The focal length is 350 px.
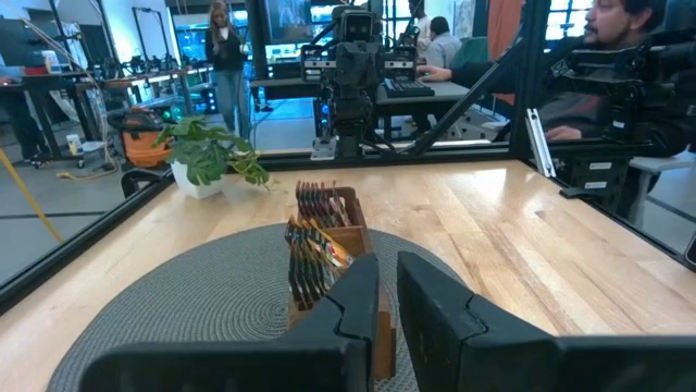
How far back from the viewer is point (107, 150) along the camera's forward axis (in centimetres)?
363.1

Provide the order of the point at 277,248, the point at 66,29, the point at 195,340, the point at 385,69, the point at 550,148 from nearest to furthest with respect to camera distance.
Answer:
the point at 195,340 → the point at 277,248 → the point at 385,69 → the point at 550,148 → the point at 66,29

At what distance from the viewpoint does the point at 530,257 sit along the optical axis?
398 millimetres

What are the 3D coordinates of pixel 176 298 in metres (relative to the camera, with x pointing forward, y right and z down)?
(0.364, -0.182, 0.102)

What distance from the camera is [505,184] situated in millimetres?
624

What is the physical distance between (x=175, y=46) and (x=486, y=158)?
4.10 m

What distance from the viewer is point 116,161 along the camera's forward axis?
368.6 cm

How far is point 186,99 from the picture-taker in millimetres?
3773

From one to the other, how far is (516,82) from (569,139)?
0.19 metres

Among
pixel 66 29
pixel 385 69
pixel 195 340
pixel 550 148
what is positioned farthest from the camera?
pixel 66 29

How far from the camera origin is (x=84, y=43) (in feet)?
11.57

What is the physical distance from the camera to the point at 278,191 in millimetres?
645

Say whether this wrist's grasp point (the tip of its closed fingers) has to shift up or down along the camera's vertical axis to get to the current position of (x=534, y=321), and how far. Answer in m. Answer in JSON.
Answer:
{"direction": "down", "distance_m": 0.090}

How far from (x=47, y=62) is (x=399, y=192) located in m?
4.57

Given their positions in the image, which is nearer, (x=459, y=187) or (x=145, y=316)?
(x=145, y=316)

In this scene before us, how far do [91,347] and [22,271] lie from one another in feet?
0.61

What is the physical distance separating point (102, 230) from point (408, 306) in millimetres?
558

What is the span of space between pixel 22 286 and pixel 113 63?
4147 mm

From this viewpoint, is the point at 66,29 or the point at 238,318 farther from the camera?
the point at 66,29

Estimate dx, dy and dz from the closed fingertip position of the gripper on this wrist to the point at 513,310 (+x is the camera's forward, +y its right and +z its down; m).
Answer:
(0.220, 0.143, 0.084)

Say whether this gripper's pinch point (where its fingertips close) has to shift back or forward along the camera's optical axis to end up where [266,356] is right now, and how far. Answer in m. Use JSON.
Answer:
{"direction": "back", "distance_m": 0.074}

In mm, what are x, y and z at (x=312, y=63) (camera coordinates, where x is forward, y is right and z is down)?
(581, -64, -226)

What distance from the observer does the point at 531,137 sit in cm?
69.5

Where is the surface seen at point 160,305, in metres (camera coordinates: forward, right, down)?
(0.357, -0.195, 0.107)

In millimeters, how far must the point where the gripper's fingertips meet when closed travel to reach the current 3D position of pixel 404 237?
354

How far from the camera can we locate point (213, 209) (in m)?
0.57

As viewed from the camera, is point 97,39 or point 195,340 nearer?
point 195,340
